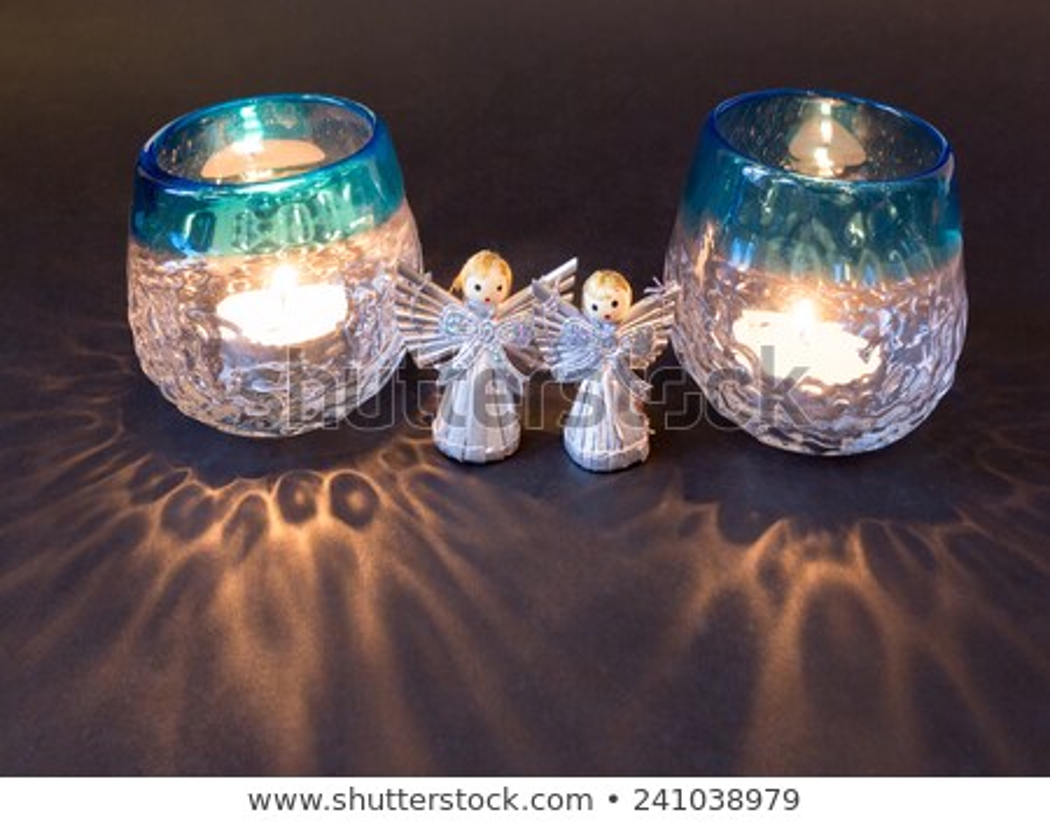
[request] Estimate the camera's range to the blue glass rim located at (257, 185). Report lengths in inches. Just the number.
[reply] 18.8
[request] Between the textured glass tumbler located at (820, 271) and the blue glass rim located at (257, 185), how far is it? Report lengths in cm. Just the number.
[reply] 14.9
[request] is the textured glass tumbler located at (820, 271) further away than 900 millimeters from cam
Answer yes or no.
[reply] no
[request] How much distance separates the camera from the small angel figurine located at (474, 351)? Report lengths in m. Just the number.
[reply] 0.495
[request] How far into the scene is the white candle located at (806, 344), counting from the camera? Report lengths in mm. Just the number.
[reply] 495
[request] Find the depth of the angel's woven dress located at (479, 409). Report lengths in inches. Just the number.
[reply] 19.8
